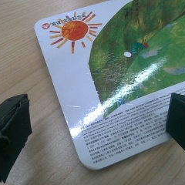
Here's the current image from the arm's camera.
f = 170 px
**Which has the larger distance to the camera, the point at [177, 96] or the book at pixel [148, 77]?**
book at pixel [148, 77]

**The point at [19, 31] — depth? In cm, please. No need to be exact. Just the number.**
15

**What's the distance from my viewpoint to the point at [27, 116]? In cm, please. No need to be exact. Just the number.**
9

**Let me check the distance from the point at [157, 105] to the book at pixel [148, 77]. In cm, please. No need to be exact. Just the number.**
2

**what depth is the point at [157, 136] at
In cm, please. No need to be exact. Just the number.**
10

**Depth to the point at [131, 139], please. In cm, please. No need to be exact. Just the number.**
10

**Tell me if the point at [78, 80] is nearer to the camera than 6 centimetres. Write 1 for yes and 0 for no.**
0

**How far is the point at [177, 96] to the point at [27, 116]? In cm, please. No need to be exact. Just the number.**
8

